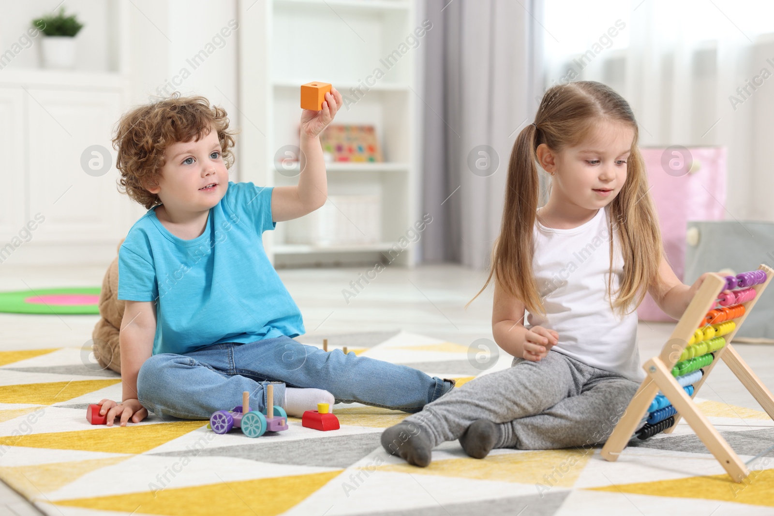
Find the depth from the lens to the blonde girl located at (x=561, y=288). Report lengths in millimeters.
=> 1916 mm.
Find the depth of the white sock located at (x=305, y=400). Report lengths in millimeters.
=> 1980 mm.
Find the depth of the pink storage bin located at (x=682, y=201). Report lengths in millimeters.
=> 3098 mm.
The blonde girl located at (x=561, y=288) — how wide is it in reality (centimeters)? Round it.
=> 29 cm.
